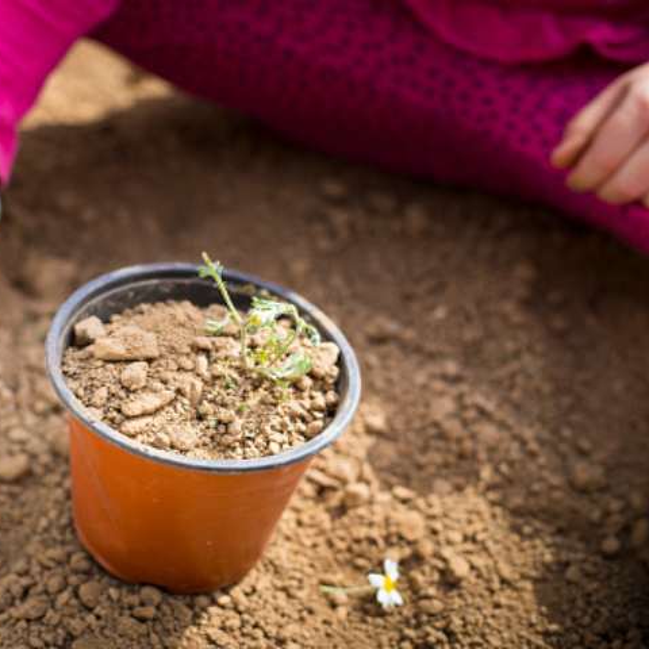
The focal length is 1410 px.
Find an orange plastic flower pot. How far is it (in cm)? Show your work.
Pixel: (166, 486)
Endpoints: (169, 264), (185, 591)
Size in pixels = sqrt((185 - 169)^2 + (591 - 264)^2) = 327 px
Actual size ≈ 13.2 cm
Distance = focal length * actual size / size in pixels = 1410 * 13.2 / 327 = 56.9 cm
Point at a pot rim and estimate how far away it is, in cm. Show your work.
Pixel: (172, 457)
Endpoints: (47, 333), (356, 406)
Size in pixels = sqrt((356 - 47)^2 + (406 - 333)^2) = 318 px
Actual size ≈ 12.7 cm
Distance = focal length * actual size / size in pixels = 1410 * 12.7 / 318 = 56.3 cm
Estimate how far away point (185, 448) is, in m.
0.542
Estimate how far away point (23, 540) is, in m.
0.625
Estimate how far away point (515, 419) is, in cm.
70.6
